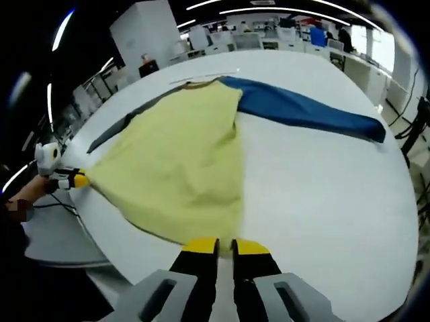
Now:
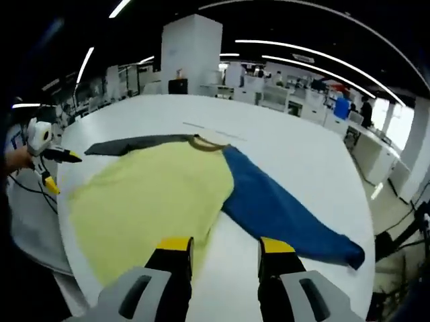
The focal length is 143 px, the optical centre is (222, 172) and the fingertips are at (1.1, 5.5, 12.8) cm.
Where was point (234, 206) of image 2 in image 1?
[248, 105]
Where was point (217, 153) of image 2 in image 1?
[214, 83]
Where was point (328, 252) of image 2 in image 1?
[350, 126]
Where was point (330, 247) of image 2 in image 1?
[350, 122]
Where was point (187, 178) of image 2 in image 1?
[195, 106]
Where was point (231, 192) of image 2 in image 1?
[240, 98]
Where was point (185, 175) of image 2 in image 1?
[191, 107]
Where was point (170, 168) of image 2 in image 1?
[175, 108]
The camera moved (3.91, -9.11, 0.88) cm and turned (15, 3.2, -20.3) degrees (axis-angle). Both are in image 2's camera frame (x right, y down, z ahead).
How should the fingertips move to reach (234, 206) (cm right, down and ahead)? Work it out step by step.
In image 1: (248, 105)
Lens distortion: too large to triangulate
Depth by eye ≈ 24.0 cm
Right of the camera ≈ 1.9 cm
Down from the camera ≈ 5.9 cm
Offset = (right, down, depth) - fingertips = (1.9, 5.9, 24.0) - (1.1, 5.5, 12.8) = (0.8, 0.4, 11.2) cm
Would the fingertips close on that exact spot? no
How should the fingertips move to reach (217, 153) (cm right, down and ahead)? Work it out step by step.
In image 1: (214, 83)
Lens distortion: too large to triangulate
Depth by eye ≈ 36.5 cm
Right of the camera ≈ -1.4 cm
Down from the camera ≈ -5.0 cm
Offset = (right, down, depth) - fingertips = (-1.4, -5.0, 36.5) - (1.1, 5.5, 12.8) = (-2.5, -10.5, 23.7) cm
Would the fingertips close on that exact spot? no
